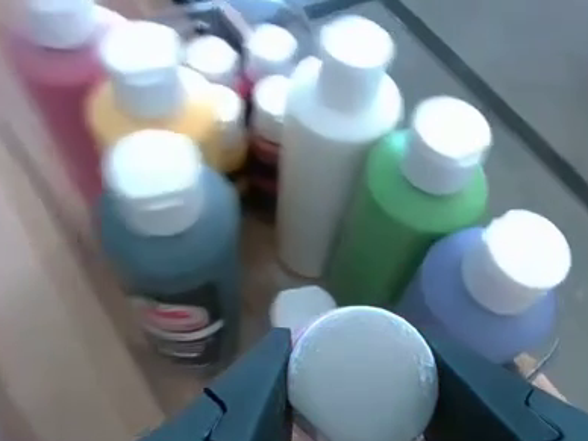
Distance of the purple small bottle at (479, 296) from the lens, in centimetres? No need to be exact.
The purple small bottle at (479, 296) sits about 16 centimetres away.

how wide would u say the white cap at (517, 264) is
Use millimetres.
About 34 millimetres.

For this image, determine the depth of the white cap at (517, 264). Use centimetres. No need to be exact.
I'd say 15 centimetres.

